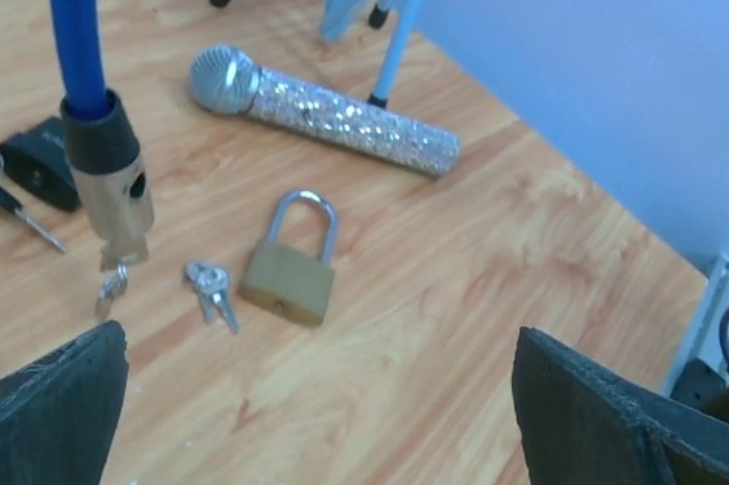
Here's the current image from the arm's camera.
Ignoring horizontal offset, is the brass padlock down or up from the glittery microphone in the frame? Down
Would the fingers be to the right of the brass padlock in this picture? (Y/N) Y
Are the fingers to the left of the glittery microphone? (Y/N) N
